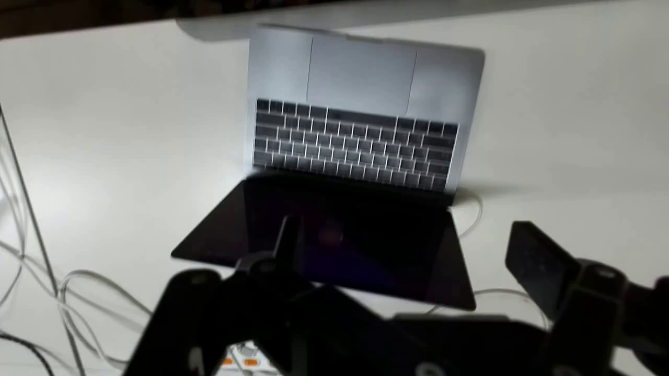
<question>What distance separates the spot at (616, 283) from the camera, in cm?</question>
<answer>Estimated at 11.0cm.</answer>
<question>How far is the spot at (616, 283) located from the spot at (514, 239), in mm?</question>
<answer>Around 48mm.</answer>
